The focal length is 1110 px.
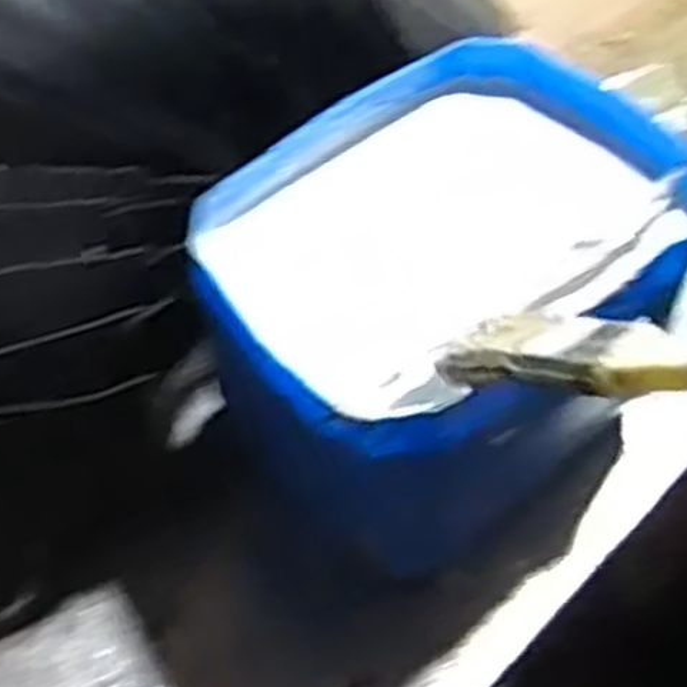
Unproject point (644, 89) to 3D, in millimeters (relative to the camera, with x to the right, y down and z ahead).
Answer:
(160, -135, 590)

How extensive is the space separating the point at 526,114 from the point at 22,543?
27.4cm

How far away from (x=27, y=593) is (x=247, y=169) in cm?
19.1

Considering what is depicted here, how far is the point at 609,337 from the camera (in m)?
0.335

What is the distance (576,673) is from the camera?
3.628ft

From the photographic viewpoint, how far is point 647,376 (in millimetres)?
315

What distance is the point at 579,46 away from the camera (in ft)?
2.291

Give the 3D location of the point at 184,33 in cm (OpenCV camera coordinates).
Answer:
(-6.4, -12.6, 45.4)

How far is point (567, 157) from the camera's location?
468 millimetres

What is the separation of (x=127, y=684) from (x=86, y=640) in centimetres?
2.5

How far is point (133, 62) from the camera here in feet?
1.455

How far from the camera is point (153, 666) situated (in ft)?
1.448

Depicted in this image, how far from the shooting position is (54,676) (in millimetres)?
437

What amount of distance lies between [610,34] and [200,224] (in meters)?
0.364

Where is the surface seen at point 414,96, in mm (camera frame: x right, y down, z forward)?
(31, -107, 483)

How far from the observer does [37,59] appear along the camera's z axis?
0.427 m
